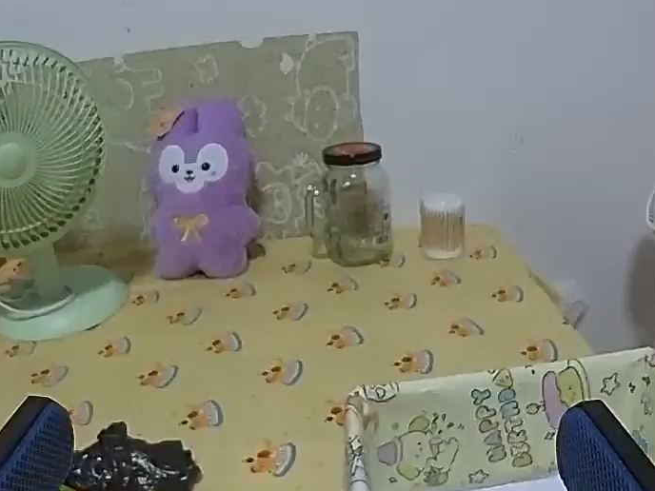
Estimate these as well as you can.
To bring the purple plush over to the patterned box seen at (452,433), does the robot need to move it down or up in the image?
down
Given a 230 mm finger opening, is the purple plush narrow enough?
yes
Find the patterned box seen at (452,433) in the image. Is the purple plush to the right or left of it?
left
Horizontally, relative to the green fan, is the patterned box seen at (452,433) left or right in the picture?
right
